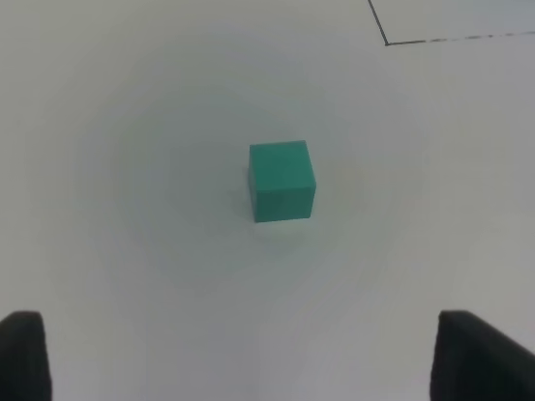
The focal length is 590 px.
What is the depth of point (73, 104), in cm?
49.1
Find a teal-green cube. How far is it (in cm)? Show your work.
Pixel: (282, 181)
Opposite edges: (278, 143), (285, 219)
Size in pixels = √((285 - 278)² + (219 - 143)²) = 76 px
Real size ≈ 5.5 cm
Depth = focal length × real size / size in pixels = 590 × 5.5 / 76 = 42.7 cm
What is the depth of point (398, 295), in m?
0.391
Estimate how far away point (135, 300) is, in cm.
39.0
